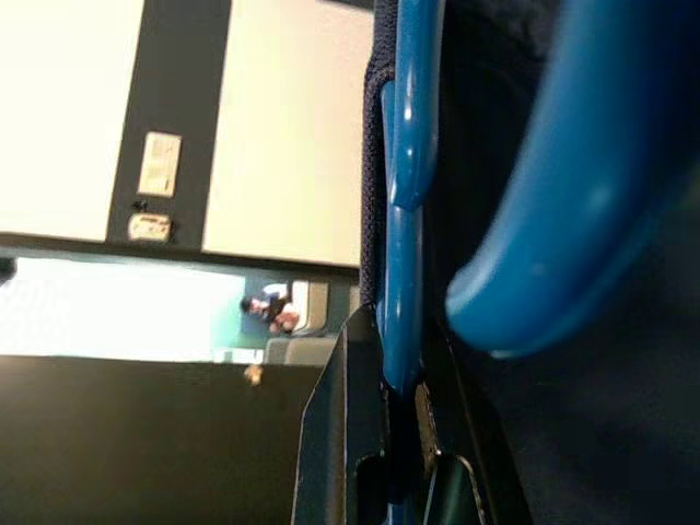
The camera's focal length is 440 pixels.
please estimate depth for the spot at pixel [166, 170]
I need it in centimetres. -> 102.8 centimetres
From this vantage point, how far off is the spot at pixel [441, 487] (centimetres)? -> 6.5 centimetres
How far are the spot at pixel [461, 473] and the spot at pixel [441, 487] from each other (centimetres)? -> 0.4 centimetres
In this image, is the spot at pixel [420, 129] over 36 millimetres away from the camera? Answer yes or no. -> yes
